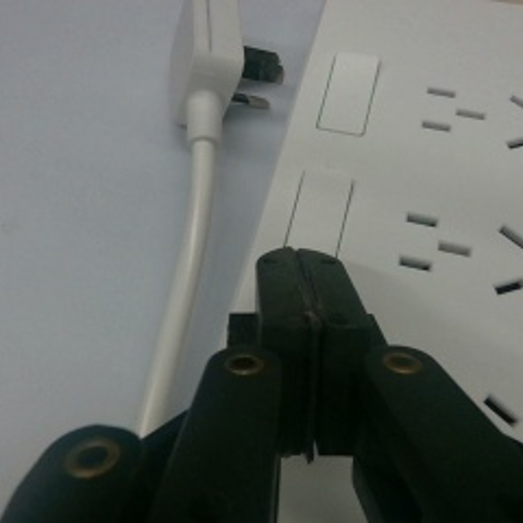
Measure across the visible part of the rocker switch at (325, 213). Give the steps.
Actual size ≈ 1.4 cm
Edge pixels: (294, 206), (345, 218)
Size in the image = √((345 − 294)² + (218 − 206)²) = 52 px
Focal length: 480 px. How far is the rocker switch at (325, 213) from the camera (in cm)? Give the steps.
Distance = focal length × actual size / size in the image = 480 × 1.4 / 52 = 12.9 cm
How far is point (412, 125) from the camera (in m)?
0.137
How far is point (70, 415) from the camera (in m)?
0.135
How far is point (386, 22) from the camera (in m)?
0.153
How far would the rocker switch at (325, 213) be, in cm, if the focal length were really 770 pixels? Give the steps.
Distance = focal length × actual size / size in the image = 770 × 1.4 / 52 = 20.7 cm
